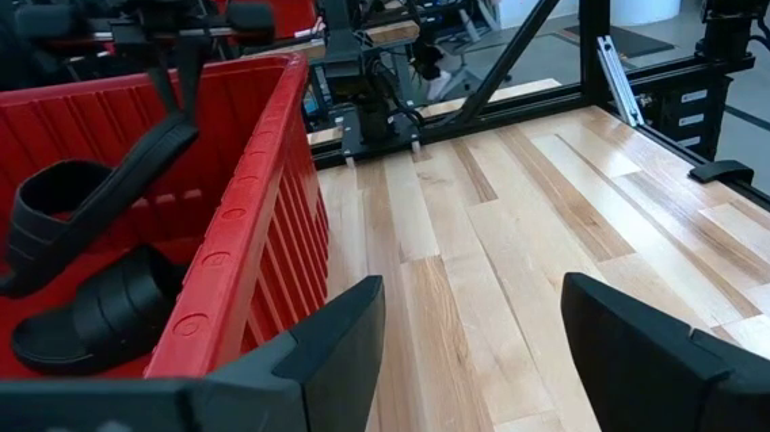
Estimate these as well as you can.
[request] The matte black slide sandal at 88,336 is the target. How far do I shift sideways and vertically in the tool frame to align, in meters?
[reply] Go 0.311m left and 0.167m down.
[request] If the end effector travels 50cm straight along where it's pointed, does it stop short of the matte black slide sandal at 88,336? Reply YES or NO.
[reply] NO
